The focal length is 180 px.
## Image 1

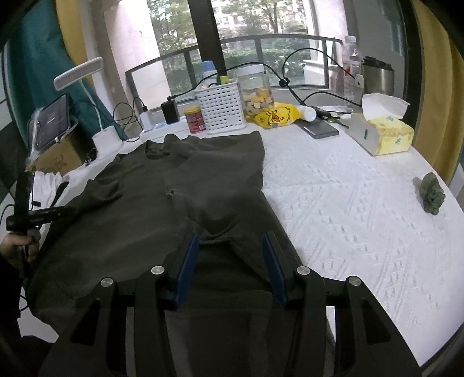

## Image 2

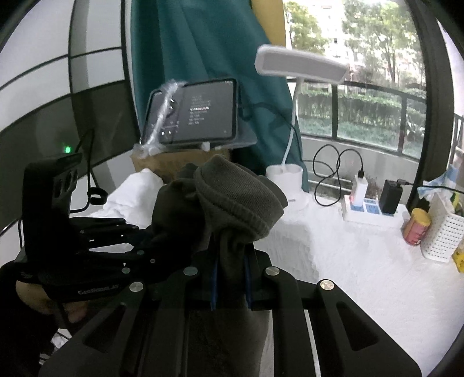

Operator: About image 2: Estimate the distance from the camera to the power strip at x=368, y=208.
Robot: The distance from the camera to the power strip at x=368, y=208 is 11.9 in.
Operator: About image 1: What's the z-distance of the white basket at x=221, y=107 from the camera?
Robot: The range from the camera to the white basket at x=221, y=107 is 14.5 in.
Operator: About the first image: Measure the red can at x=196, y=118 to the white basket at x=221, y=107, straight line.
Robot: The real-world distance between the red can at x=196, y=118 and the white basket at x=221, y=107 is approximately 3.3 in.
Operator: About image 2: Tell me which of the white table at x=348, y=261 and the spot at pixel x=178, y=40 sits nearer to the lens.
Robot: Between the white table at x=348, y=261 and the spot at pixel x=178, y=40, the one more in the foreground is the white table at x=348, y=261.
